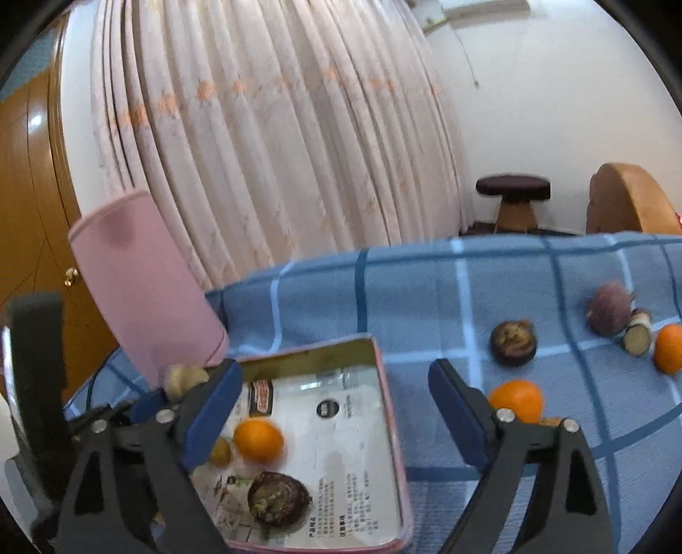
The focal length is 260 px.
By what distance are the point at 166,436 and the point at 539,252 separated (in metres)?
0.305

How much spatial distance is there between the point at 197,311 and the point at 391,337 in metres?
0.218

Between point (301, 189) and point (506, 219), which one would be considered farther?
point (506, 219)

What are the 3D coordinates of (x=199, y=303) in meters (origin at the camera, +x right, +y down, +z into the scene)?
(-0.159, 0.014, 0.283)

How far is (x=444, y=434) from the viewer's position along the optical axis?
0.476ft

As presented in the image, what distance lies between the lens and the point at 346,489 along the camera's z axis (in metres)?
0.130

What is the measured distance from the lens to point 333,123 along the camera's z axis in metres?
1.056

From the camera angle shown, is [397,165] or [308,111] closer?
[308,111]

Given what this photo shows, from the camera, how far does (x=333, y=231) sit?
1.231 m

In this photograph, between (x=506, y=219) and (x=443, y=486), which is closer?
(x=443, y=486)

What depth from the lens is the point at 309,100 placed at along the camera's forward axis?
37.87 inches

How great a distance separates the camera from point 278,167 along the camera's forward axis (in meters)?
1.004

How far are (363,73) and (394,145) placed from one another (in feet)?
1.619

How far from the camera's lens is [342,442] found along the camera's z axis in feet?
0.540

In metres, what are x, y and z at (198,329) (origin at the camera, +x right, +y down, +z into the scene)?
(-0.155, 0.043, 0.271)

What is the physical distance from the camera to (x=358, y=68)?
1.058 m

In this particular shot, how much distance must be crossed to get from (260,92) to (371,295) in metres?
1.100

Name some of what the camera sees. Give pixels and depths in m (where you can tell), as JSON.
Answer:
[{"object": "dark mangosteen", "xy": [279, 498], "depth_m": 0.113}, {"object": "purple fruit", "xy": [609, 314]}, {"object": "orange", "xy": [517, 401], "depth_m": 0.120}, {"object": "small yellow fruit", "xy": [221, 452], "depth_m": 0.158}]
